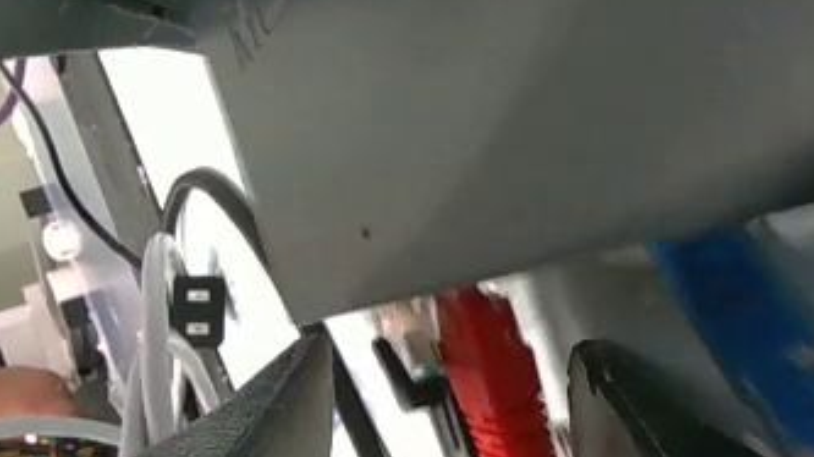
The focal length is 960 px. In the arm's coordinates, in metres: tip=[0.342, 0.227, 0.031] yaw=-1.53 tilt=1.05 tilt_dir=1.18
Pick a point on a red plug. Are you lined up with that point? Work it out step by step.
Red plug: at (495, 377)
Where the gripper would land, going straight down: (465, 351)
Error right in the picture ≈ 0.006 m
Error up in the picture ≈ -0.002 m
Picture right, in the arm's axes = (cos(yaw), sin(yaw)) = (cos(-1.53), sin(-1.53)) = (0.041, -0.999)
Picture up, in the arm's axes = (-sin(yaw), cos(yaw)) = (0.999, 0.041)
Move = error right × picture right + error up × picture up = 0.006 × (0.041, -0.999) + (-0.002) × (0.999, 0.041) = (-0.002, -0.006) m
Goal = tip + move = (0.342, 0.227) + (-0.002, -0.006) = (0.340, 0.221) m
Distance to move = √((-0.002)² + (-0.006)²) = 0.006 m
Lined up (within 0.02 m)? 0.006 < 0.02, so yes
